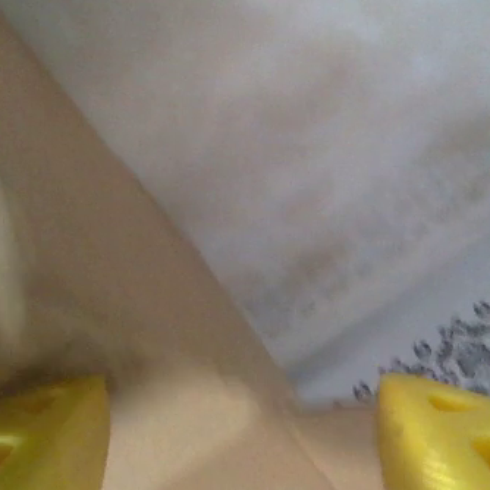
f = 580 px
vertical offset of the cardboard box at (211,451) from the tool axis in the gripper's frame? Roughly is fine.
7 cm down

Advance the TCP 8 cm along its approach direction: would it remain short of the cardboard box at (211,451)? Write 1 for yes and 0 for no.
0

